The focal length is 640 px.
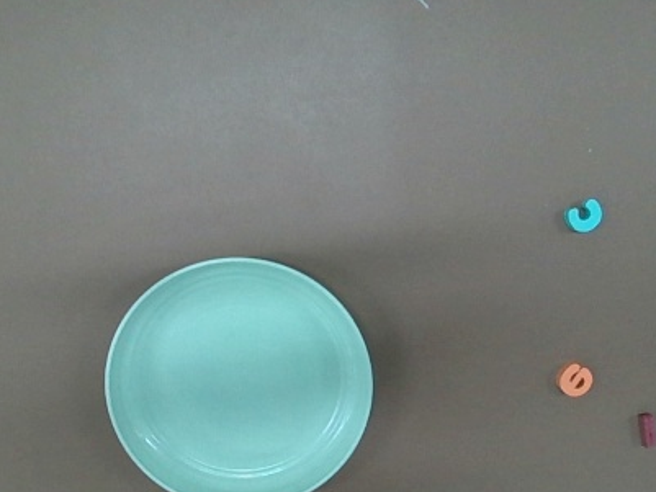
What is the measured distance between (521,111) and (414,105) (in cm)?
7.7

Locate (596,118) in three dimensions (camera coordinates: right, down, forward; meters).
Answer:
(0.193, -0.091, 0.483)

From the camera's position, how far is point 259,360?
0.478 metres

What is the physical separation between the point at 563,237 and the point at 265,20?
0.884 ft

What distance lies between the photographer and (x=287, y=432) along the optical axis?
1.589 feet

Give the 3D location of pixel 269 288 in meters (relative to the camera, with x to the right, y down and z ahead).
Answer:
(-0.044, 0.032, 0.468)

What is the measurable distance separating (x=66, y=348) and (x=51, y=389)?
1.41 inches

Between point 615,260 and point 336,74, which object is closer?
point 336,74

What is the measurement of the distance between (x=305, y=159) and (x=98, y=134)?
0.150 meters

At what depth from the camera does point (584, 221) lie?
0.484 metres

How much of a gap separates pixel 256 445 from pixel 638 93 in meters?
0.385

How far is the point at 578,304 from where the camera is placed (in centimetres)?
49.8

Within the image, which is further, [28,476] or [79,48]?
[28,476]

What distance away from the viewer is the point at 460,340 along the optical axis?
49.3 centimetres

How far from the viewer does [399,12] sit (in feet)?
1.520

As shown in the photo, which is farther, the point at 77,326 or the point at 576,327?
the point at 576,327

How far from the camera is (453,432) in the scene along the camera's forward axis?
1.646ft

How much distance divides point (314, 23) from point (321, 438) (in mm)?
306

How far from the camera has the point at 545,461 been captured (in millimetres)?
511

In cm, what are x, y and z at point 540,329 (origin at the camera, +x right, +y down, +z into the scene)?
(16.3, 6.5, 49.7)

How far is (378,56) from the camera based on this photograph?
465mm
